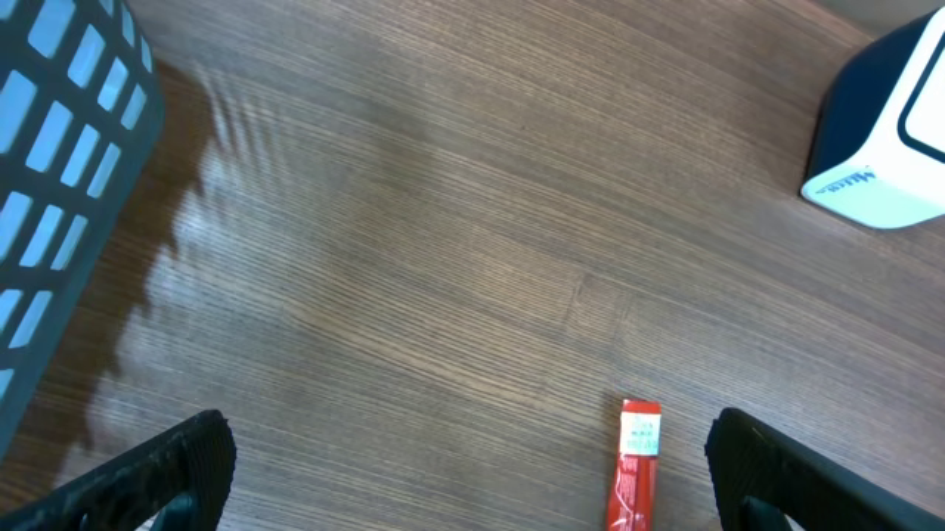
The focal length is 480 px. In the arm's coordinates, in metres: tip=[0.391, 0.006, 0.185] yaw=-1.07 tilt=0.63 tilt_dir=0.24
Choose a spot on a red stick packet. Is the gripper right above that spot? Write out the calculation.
Red stick packet: at (635, 477)
Going straight down, the gripper lands at: (410, 370)
Gap right in the picture ≈ 0.144 m
Gap up in the picture ≈ -0.068 m
Picture right, in the arm's axes = (cos(yaw), sin(yaw)) = (cos(-1.07), sin(-1.07)) = (0.480, -0.877)
Picture up, in the arm's axes = (-sin(yaw), cos(yaw)) = (0.877, 0.480)
Move = gap right * picture right + gap up * picture up = 0.144 * (0.480, -0.877) + (-0.068) * (0.877, 0.480) = (0.009, -0.159) m
Goal = tip + move = (0.391, 0.006) + (0.009, -0.159) = (0.400, -0.153) m
Length of the move = sqrt(0.009^2 + (-0.159)^2) = 0.159 m
Lined up (within 0.02 m)? 0.159 >= 0.02, so no
